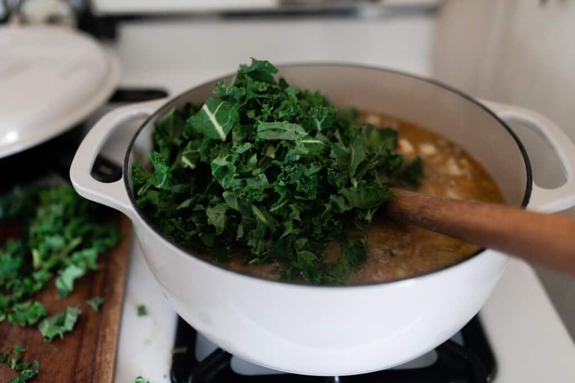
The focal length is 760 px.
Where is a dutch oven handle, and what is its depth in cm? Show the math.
Position in the image: (94, 148)
Opposite edges: (92, 199), (124, 106)
Size in pixels = √((124 − 92)² + (199 − 106)²) = 98 px
Actual size ≈ 6.5 cm
Distance from the camera = focal length × actual size ÷ size in pixels = 760 × 6.5 ÷ 98 = 50.4 cm
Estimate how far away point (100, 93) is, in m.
0.641
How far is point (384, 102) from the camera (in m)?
0.651
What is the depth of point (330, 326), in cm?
42.4
